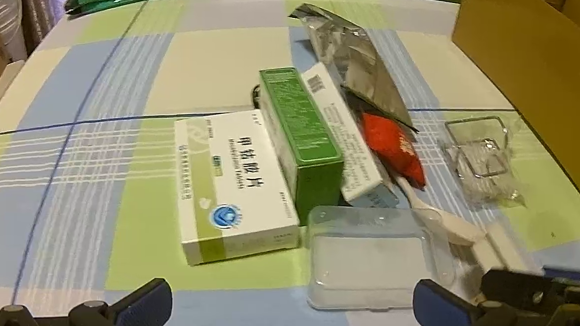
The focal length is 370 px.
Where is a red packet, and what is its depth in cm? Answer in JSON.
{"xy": [393, 150], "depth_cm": 25.5}
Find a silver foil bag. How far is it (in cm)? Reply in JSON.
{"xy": [355, 61], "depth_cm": 29.1}
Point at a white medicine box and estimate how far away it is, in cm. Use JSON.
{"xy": [236, 185], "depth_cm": 23.8}
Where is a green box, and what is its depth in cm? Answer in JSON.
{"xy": [301, 132], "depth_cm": 23.0}
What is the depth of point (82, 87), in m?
0.35
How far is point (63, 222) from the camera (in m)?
0.24
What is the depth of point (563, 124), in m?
0.29
